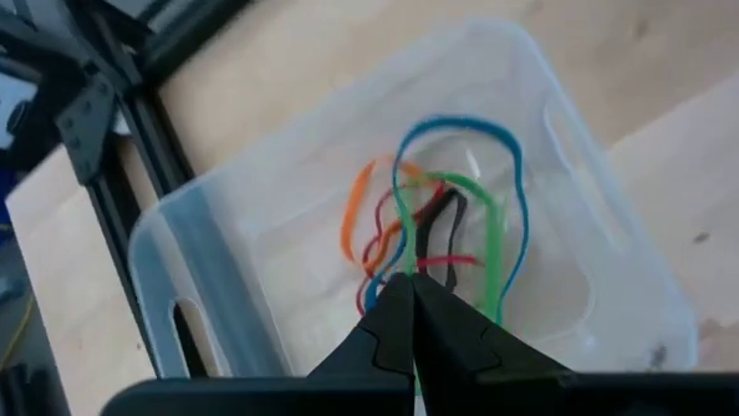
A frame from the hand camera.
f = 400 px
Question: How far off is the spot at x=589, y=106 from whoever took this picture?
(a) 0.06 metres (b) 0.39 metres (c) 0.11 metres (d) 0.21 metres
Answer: (d) 0.21 metres

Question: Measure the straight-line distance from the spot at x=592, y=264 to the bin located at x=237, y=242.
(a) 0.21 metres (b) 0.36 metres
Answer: (a) 0.21 metres

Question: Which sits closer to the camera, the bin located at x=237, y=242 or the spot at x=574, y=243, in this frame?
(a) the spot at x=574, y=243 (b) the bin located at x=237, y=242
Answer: (a) the spot at x=574, y=243

